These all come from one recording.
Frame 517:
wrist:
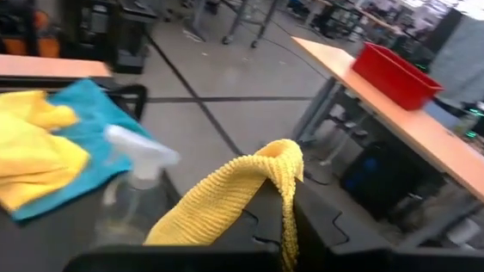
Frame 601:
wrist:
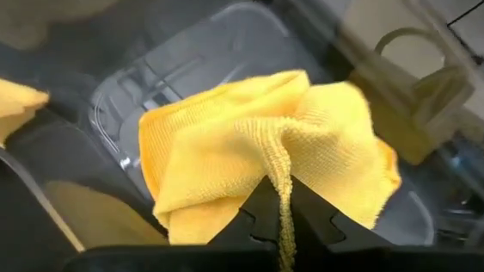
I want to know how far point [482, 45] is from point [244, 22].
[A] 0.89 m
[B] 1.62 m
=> [B]
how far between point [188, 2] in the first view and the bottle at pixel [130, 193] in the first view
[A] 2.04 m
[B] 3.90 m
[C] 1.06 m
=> [B]
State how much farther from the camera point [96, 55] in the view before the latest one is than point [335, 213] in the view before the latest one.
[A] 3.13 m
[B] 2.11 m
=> [B]
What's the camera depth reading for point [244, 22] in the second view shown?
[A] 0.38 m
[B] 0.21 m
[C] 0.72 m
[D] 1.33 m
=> [B]
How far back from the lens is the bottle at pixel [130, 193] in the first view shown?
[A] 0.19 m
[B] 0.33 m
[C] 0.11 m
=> [B]
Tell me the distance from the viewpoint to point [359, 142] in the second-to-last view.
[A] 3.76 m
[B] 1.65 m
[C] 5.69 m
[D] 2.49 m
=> [D]
